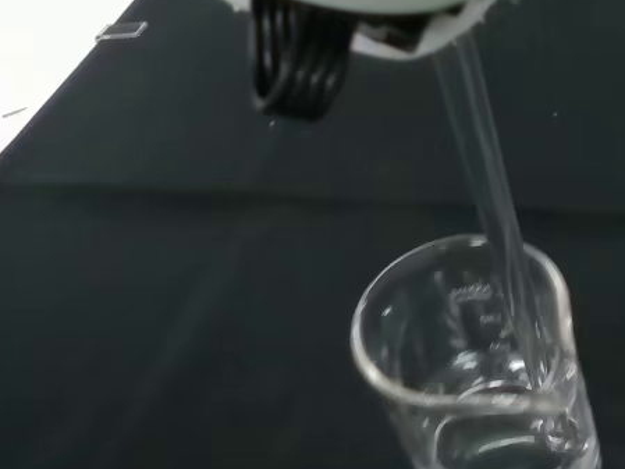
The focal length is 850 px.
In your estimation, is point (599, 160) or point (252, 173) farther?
point (252, 173)

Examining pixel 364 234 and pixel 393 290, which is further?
pixel 364 234

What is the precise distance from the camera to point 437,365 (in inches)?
12.33

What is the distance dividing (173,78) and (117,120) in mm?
53

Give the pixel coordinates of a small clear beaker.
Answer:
[478, 397]

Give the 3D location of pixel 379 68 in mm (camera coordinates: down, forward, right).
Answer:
(-107, 549, 43)

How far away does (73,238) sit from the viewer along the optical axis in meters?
0.53

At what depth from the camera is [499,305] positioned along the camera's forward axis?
0.987 feet

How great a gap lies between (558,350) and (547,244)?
15.7 cm

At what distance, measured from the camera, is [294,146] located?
0.52m

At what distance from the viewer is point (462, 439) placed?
259 millimetres

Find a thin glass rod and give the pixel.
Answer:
(486,188)

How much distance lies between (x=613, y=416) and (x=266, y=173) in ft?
0.83

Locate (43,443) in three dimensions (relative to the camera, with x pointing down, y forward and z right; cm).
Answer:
(10.3, 41.9, -13.2)

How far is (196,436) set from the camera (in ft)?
1.28

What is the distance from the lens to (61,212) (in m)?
0.55

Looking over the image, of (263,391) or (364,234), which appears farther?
(364,234)

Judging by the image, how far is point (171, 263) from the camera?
18.96 inches

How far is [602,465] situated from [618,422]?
0.79 inches
